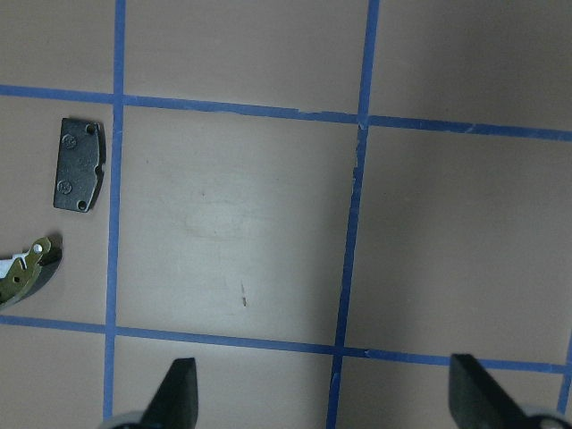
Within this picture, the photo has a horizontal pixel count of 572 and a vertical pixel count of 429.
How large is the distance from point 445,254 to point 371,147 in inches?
5.18

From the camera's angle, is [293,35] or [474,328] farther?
[474,328]

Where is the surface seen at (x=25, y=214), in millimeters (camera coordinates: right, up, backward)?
(-268, 2, -421)

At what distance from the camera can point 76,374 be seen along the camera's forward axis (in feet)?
1.457

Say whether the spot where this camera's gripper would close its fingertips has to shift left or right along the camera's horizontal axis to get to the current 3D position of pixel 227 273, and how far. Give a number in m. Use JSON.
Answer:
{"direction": "left", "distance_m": 0.075}

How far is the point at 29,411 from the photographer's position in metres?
0.451

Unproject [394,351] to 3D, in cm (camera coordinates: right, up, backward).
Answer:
(11.1, -14.1, -43.2)

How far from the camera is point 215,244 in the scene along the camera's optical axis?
0.421 metres

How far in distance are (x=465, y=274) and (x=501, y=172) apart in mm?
107

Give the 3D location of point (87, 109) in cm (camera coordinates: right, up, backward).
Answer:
(-19.7, 10.5, -40.6)

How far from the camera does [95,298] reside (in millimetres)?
432

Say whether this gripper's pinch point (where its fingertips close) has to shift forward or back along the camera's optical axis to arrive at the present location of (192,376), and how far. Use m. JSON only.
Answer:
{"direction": "back", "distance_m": 0.021}

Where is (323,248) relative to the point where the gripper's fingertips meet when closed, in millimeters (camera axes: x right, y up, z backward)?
(24, 25, -259)

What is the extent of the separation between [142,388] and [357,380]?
0.755ft

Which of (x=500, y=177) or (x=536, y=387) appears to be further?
(x=536, y=387)

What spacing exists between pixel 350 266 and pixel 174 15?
0.298m

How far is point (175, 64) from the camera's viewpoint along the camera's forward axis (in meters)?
0.399

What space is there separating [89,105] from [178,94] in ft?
0.290

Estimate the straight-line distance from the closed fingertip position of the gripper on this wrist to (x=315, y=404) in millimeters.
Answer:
316

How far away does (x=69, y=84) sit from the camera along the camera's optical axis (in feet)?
1.324

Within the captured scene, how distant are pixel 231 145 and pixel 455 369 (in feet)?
1.032

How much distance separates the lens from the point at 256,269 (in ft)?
1.390

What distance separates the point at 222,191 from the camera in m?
0.414

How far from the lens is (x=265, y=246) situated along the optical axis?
16.55 inches

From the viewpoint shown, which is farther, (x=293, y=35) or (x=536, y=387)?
(x=536, y=387)
